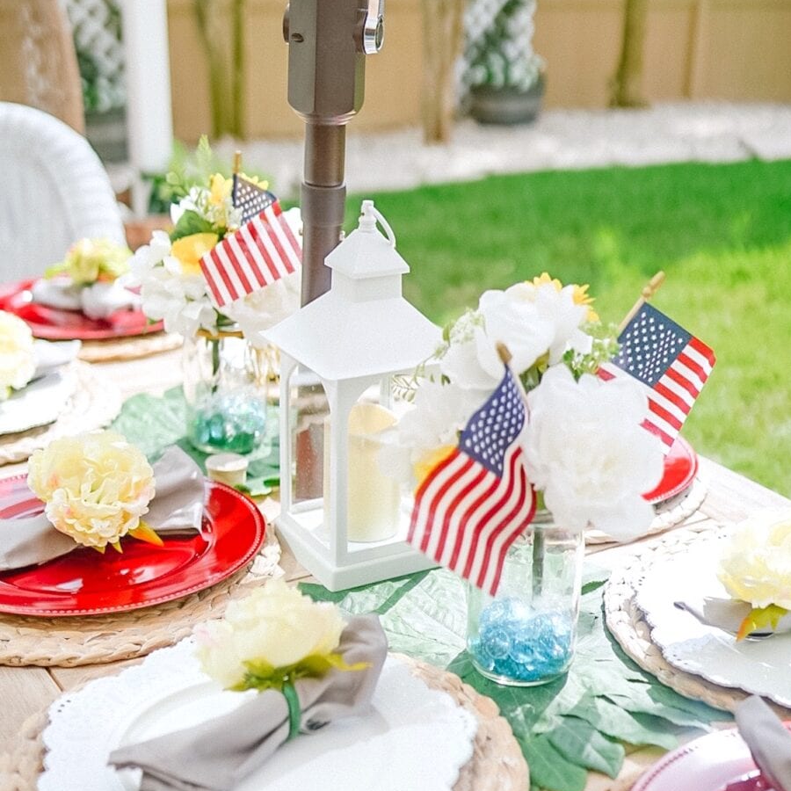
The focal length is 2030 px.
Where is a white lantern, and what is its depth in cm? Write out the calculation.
Location: (348, 411)
Edge pixels: (337, 590), (366, 202)
Apparent size = sqrt((366 - 337)**2 + (590 - 202)**2) = 389 px
Physical size ~ 31.7 cm
Depth = focal length * physical size / apparent size = 2030 * 31.7 / 389 = 165.4 cm
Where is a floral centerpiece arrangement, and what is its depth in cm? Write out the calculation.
Location: (555, 458)
Edge pixels: (532, 282), (547, 678)
Apparent size = sqrt((547 - 532)**2 + (678 - 282)**2) = 396 px
Physical size ~ 28.4 cm
Depth = focal length * physical size / apparent size = 2030 * 28.4 / 396 = 145.6 cm
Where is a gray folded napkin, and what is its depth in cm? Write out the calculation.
Location: (253, 725)
Edge pixels: (141, 788), (385, 653)
Apparent size = sqrt((385 - 141)**2 + (788 - 653)**2) = 279 px
Physical size ~ 19.1 cm
Depth = focal length * physical size / apparent size = 2030 * 19.1 / 279 = 139.0 cm
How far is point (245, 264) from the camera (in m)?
1.812
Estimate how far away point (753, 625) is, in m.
1.570
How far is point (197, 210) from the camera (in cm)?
191.0
